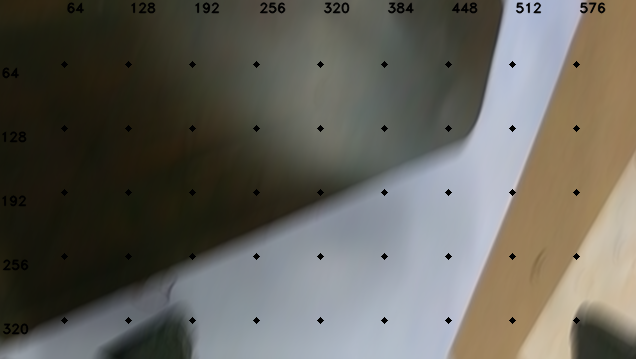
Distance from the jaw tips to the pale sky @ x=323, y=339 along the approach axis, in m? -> 0.014
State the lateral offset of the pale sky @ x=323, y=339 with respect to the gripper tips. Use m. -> 0.016 left
